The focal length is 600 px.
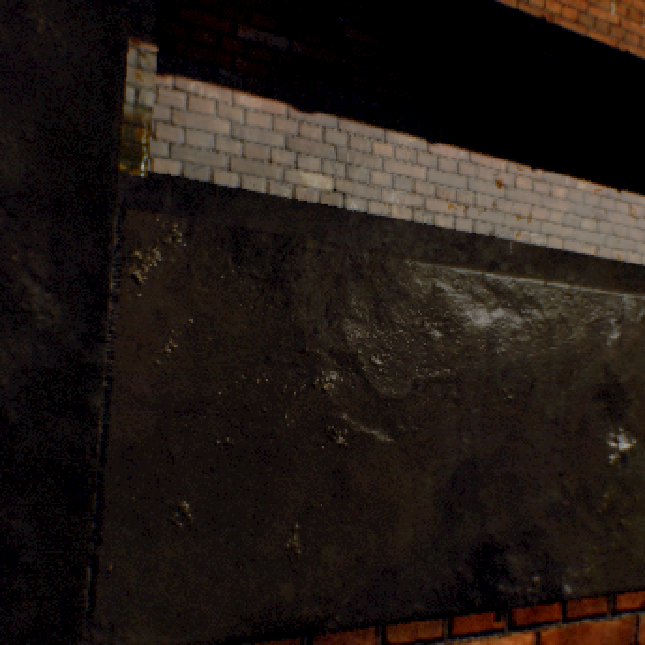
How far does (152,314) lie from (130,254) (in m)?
0.10

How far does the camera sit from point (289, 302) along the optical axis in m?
1.04

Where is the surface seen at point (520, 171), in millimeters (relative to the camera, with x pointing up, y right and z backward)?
(1028, 1371, -4120)

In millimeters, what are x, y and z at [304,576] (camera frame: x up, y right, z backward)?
(-445, -29, -1026)

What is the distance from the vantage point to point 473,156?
13.1ft

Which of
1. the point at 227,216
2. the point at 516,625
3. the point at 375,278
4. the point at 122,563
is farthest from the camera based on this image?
the point at 227,216

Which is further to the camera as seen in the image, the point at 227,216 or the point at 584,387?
the point at 227,216

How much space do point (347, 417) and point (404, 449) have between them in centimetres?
13

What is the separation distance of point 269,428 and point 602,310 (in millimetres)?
798

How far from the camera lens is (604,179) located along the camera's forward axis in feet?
14.5

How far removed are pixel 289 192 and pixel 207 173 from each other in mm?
469

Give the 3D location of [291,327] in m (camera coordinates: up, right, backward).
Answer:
(-0.01, -0.05, -1.04)

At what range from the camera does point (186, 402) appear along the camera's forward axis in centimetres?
97

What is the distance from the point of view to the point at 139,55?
3057 mm

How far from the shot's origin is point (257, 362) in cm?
101

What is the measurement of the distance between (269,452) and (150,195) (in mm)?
2213

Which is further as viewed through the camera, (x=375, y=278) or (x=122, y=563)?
(x=375, y=278)

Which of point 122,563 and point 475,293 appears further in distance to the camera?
point 475,293

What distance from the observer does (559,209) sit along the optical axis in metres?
4.24

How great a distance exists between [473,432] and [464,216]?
299cm

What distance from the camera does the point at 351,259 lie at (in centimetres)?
108

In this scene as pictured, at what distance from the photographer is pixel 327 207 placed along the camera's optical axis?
137 inches

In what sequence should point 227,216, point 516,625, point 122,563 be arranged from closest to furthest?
point 122,563 → point 516,625 → point 227,216
